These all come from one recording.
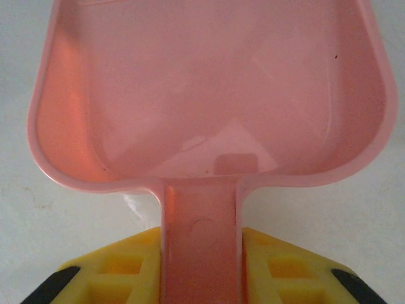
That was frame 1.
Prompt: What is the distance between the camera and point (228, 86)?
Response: 12.3 centimetres

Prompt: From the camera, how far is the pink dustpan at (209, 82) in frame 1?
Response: 12.4 centimetres

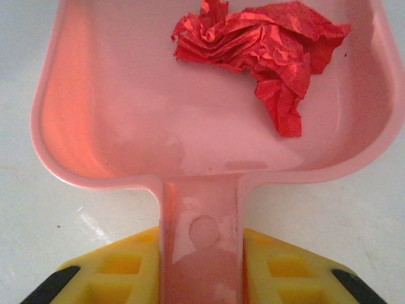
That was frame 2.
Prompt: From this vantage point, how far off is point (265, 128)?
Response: 11.6 centimetres

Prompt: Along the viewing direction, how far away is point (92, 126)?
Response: 12.2 centimetres

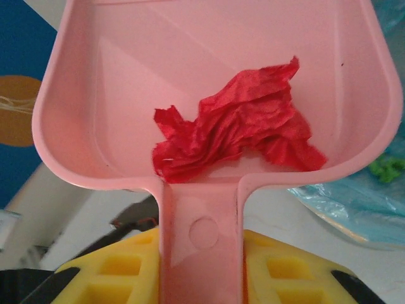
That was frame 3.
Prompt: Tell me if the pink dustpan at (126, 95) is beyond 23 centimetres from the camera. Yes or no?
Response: no

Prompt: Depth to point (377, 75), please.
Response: 9.1 centimetres

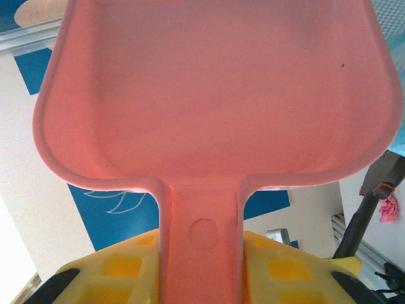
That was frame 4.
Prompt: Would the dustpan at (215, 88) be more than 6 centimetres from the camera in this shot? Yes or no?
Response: yes

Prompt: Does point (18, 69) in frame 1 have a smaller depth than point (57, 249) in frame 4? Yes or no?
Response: yes

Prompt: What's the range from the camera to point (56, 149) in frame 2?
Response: 9.5 centimetres

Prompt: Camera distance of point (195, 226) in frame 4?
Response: 7.6 centimetres

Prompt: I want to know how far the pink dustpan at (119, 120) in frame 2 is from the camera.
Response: 12.4 centimetres

